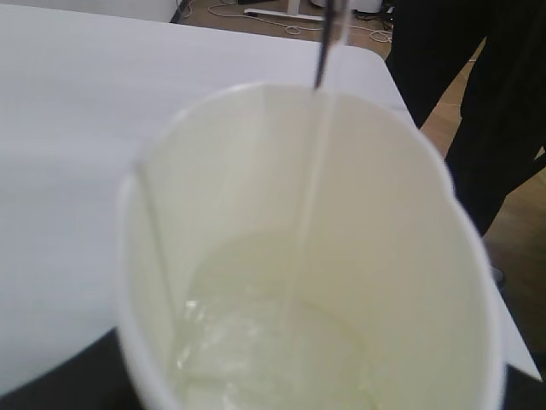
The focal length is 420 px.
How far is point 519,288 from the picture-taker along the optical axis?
1.114 m

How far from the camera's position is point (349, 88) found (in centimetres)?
37.2

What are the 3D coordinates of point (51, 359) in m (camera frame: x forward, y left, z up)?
(0.161, 0.084, -0.064)

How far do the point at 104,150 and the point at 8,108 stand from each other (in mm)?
82

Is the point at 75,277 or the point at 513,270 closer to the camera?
the point at 75,277

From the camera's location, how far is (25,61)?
0.335m

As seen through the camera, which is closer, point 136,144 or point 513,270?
point 136,144

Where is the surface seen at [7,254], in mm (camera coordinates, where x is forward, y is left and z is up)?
(195, 122, -29)

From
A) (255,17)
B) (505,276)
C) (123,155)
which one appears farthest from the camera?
(255,17)

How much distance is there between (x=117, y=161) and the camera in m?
0.256

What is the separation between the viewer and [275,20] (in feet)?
6.848

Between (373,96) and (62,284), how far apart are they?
0.922ft

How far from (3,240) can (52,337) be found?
63 millimetres

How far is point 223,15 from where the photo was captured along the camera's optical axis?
2.053 m

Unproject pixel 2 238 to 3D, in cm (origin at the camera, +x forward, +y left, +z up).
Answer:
(20.2, 12.9, -2.3)

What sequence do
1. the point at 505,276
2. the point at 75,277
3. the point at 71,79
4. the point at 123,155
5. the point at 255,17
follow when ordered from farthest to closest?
the point at 255,17 > the point at 505,276 > the point at 71,79 > the point at 123,155 > the point at 75,277

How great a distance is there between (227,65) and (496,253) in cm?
111.0

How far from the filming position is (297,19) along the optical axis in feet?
6.946

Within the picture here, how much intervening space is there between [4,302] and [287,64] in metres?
0.300

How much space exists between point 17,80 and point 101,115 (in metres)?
0.079

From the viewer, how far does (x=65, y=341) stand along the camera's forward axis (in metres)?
0.167

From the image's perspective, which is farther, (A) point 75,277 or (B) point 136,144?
(B) point 136,144

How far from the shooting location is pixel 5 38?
0.362 m
